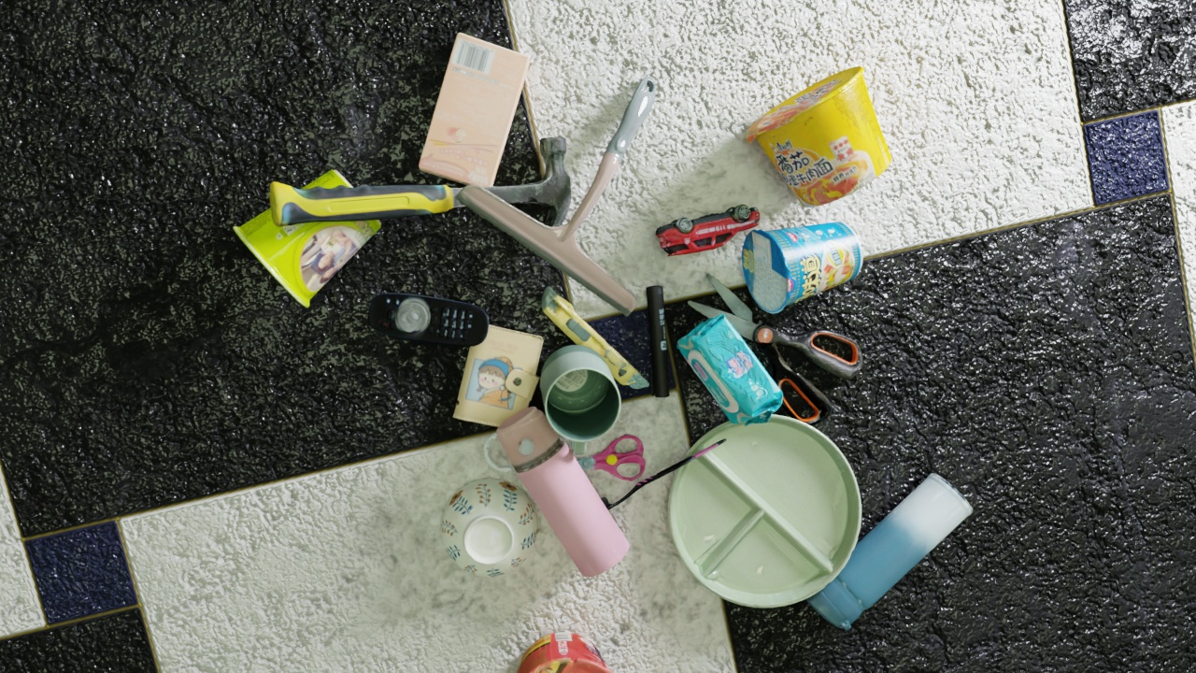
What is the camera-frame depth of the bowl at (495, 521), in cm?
98.3
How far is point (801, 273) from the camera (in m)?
0.931
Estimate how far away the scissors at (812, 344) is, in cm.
102.0
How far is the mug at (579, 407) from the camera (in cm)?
95.6
